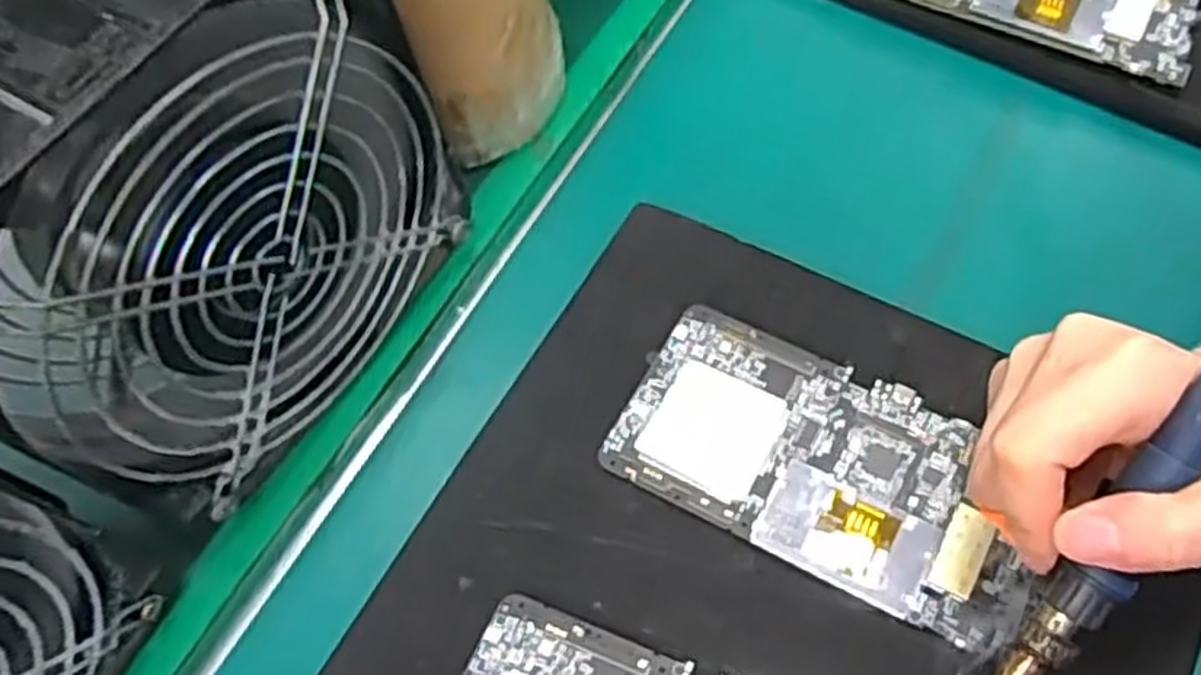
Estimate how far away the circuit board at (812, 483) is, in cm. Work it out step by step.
Edges: (638, 383), (1029, 585)
Physical span: about 15.1 cm
Apparent span = sqrt((1029 - 638)^2 + (585 - 383)^2) = 440 px
Focal length: about 940 px
Distance = focal length * physical span / apparent span = 940 * 15.1 / 440 = 32.3 cm
